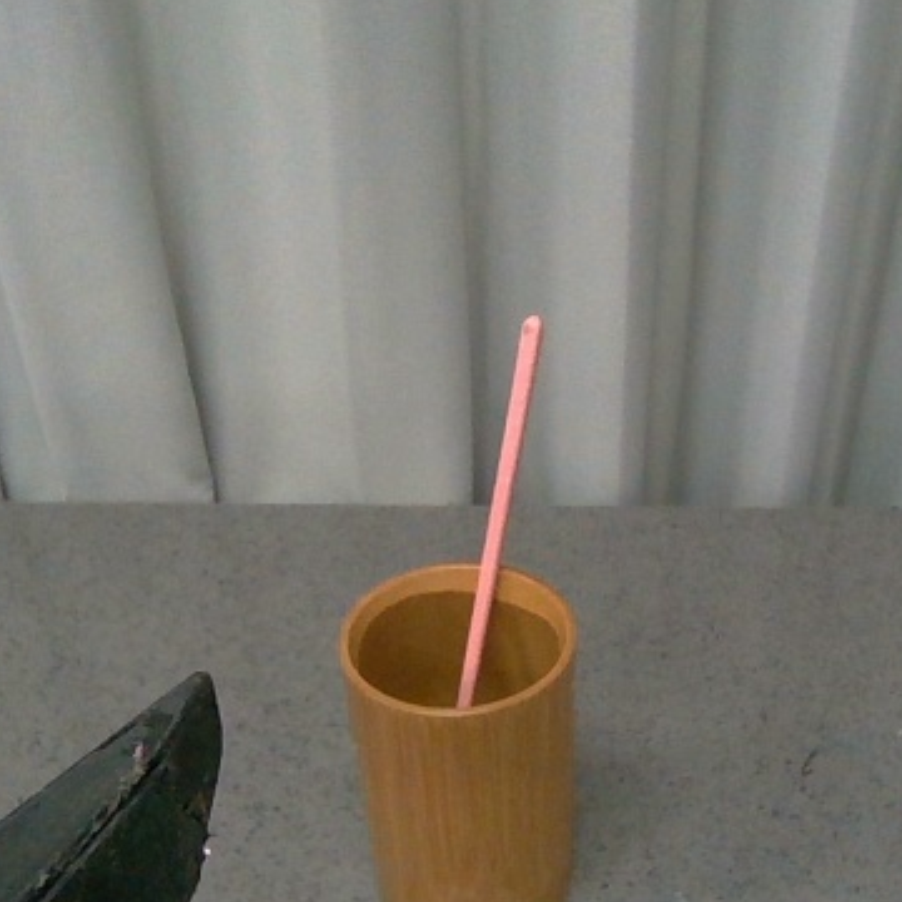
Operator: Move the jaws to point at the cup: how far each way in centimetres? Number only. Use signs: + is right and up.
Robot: [-3.0, -18.4]
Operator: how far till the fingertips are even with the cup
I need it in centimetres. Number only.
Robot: 15.9
